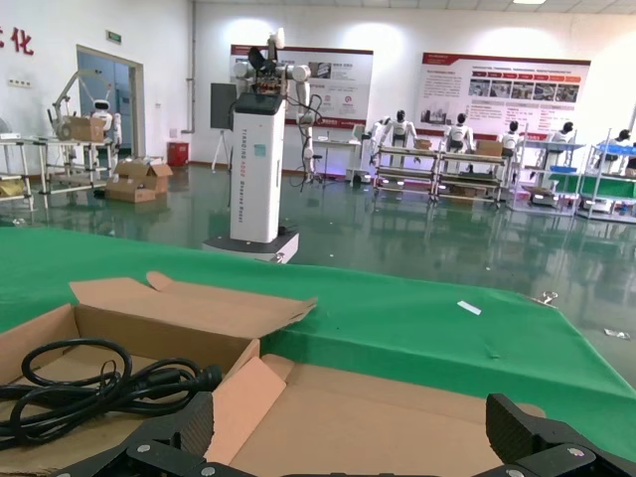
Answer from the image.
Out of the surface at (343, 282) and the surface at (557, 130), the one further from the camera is the surface at (557, 130).
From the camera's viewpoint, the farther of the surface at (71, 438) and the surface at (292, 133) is the surface at (292, 133).
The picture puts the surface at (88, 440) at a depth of 34 centimeters.
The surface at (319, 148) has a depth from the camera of 638 centimeters.
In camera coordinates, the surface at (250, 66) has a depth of 252 centimeters.
